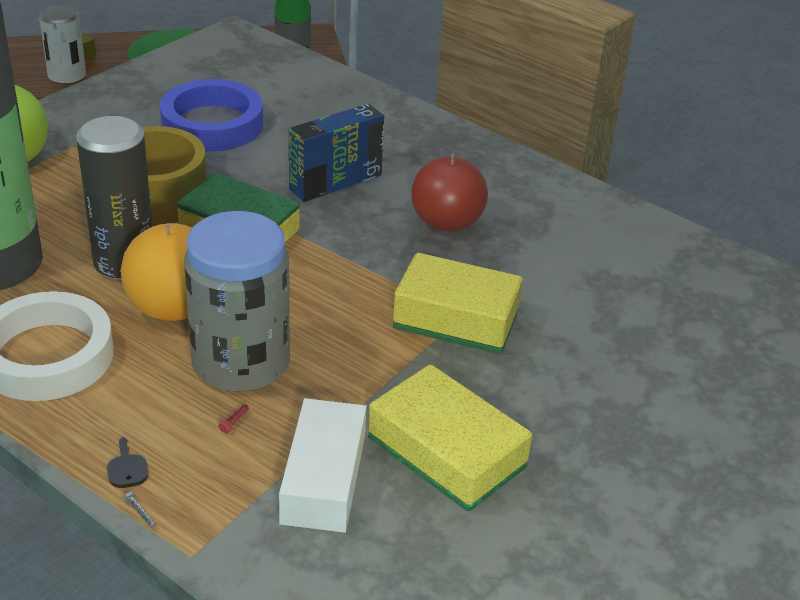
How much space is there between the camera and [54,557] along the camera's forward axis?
1.648 m

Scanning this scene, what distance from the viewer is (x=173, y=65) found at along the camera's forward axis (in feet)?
4.417

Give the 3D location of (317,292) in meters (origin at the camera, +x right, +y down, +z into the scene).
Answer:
(-0.070, -0.006, 1.046)

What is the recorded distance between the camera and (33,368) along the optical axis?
0.920 m

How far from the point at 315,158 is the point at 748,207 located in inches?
58.00

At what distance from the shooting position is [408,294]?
989mm

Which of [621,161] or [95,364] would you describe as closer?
[95,364]

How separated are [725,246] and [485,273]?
0.257 m

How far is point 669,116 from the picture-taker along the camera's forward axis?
2.656 m

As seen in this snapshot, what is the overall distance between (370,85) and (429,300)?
1.385 ft

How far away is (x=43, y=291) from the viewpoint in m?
1.030

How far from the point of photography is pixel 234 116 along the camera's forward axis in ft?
4.159

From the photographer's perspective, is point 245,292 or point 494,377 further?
point 494,377

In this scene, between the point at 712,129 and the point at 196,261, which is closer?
the point at 196,261

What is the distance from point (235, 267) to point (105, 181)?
177 millimetres

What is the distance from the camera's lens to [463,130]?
1268 millimetres

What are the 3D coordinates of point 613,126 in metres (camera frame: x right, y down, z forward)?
(0.395, -0.321, 2.276)
